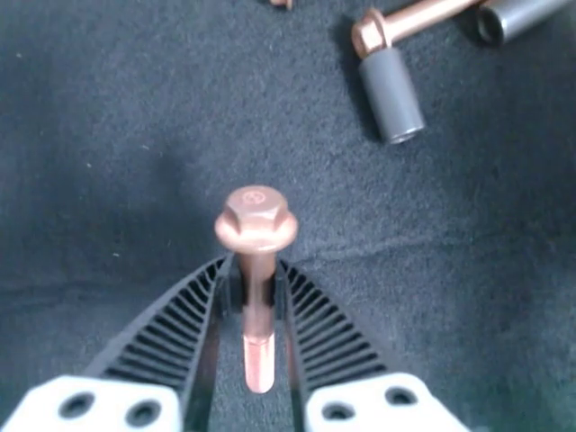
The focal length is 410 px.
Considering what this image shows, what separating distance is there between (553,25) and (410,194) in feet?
0.302

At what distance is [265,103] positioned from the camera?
17.2 cm

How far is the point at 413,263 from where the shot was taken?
16.7cm

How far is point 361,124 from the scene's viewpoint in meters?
0.170

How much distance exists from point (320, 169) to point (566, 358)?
12.5cm

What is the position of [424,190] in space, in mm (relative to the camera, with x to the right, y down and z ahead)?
(59, -8, 168)

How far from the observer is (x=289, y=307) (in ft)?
0.348

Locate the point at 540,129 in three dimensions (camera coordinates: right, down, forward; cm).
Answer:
(10.6, -3.3, 16.7)

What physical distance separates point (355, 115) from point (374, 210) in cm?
4.0

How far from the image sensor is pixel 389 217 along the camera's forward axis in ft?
0.553

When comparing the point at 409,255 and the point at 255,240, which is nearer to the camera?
the point at 255,240

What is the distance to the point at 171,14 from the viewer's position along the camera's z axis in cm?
17.5

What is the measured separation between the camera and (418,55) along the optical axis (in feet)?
0.559

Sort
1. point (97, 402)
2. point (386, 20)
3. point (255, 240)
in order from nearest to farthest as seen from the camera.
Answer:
point (97, 402), point (255, 240), point (386, 20)

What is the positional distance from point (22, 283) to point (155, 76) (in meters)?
0.104

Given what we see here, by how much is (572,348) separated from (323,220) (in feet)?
0.368

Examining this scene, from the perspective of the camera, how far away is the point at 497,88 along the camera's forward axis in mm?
168

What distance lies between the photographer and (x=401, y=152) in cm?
16.9

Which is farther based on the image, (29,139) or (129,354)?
(29,139)

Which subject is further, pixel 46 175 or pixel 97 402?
pixel 46 175

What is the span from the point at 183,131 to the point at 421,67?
4.05 inches

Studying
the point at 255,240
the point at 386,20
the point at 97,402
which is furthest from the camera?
the point at 386,20

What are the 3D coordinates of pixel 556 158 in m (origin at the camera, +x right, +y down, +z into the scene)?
(0.113, -0.021, 0.167)
